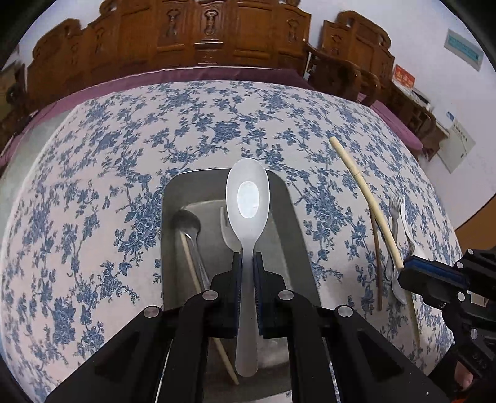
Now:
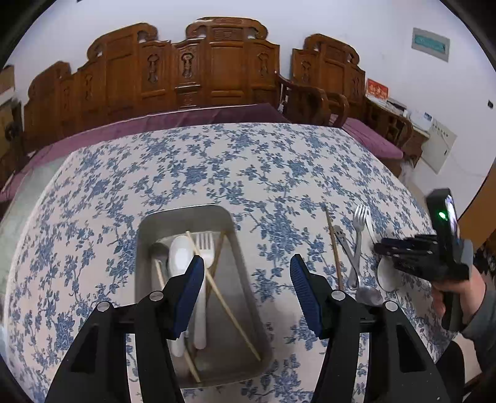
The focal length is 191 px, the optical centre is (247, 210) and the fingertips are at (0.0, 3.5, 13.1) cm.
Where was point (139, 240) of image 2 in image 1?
[164, 206]
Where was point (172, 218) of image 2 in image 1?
[203, 179]
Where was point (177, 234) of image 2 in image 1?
[207, 201]
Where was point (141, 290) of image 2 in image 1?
[166, 272]
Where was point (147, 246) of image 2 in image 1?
[171, 214]
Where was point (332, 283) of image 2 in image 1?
[372, 271]
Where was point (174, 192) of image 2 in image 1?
[201, 149]
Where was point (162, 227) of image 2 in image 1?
[190, 190]
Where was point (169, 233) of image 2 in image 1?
[197, 198]
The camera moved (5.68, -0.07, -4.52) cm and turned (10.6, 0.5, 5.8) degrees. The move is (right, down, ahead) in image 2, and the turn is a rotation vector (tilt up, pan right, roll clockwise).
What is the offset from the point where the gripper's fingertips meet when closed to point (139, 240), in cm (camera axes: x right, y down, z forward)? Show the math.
Same point in image 1: (164, 206)
Lens distortion: too large to triangulate
Estimated depth ≈ 20.6 cm
Right of the camera ≈ -13.2 cm
Down from the camera ≈ 3.7 cm
Offset = (right, down, depth) - fingertips = (-13.2, 3.7, 20.6) - (0.0, 3.5, 13.1) = (-13.2, 0.2, 7.5) cm
Is that point where the fingertips would close? no
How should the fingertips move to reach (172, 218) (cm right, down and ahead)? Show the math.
Same point in image 1: (203, 179)
Lens distortion: too large to triangulate
Estimated depth ≈ 24.4 cm
Right of the camera ≈ -10.2 cm
Down from the camera ≈ 1.0 cm
Offset = (right, down, depth) - fingertips = (-10.2, 1.0, 24.4) - (0.0, 3.5, 13.1) = (-10.2, -2.5, 11.3) cm
Is that point where the fingertips would close? no
